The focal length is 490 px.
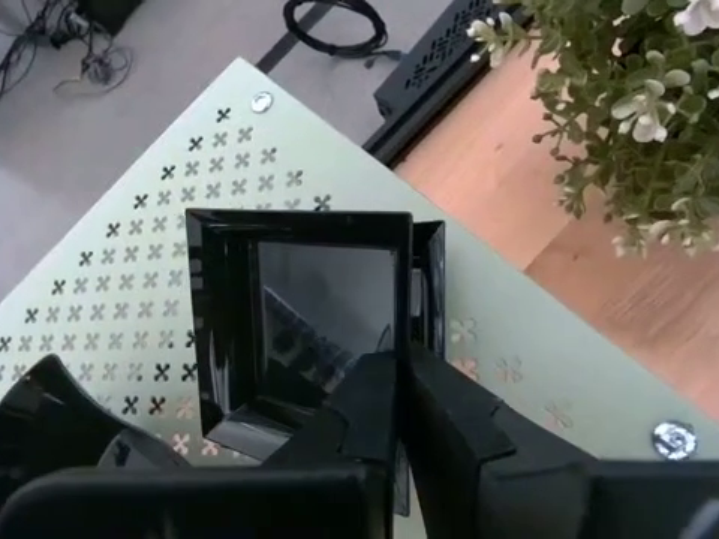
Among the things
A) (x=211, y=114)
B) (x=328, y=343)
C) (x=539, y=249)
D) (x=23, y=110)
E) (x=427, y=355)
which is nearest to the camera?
(x=427, y=355)

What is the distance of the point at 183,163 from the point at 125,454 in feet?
0.362

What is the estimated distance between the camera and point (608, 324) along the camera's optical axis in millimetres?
262

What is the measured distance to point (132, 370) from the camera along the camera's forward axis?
16.8 cm

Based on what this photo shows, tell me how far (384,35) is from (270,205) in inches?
54.10

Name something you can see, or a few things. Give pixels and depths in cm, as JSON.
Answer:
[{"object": "square black plate", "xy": [304, 321], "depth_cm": 12.2}]

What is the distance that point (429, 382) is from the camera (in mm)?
83

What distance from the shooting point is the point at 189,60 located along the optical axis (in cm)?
172.9

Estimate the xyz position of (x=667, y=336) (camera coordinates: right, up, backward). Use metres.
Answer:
(0.158, -0.034, -0.252)

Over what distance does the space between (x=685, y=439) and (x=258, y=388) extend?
10.3cm

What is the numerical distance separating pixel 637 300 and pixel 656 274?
18 mm

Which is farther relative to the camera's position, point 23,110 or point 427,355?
point 23,110

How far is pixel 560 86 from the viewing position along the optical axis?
0.173m

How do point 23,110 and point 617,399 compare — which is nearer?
point 617,399

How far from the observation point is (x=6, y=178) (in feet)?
6.130

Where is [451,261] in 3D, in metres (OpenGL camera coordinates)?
(0.027, 0.002, -0.142)

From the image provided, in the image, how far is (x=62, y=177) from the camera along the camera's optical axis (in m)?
1.758

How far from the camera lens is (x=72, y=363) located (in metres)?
0.177
